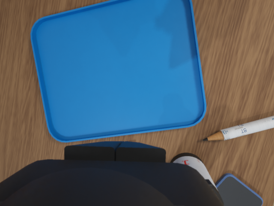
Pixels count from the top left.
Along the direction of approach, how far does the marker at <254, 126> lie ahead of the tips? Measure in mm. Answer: 88mm
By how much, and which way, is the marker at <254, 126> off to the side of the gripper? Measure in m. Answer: Right 0.178m
